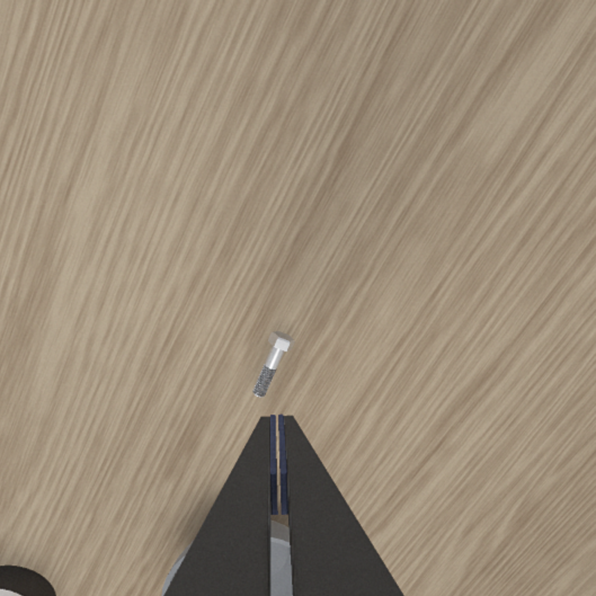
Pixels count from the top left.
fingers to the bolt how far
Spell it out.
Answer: two inches
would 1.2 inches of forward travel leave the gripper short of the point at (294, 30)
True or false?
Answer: true
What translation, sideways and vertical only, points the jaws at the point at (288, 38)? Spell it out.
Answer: right zero inches; up seven inches
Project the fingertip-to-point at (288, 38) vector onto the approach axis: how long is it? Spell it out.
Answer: two inches
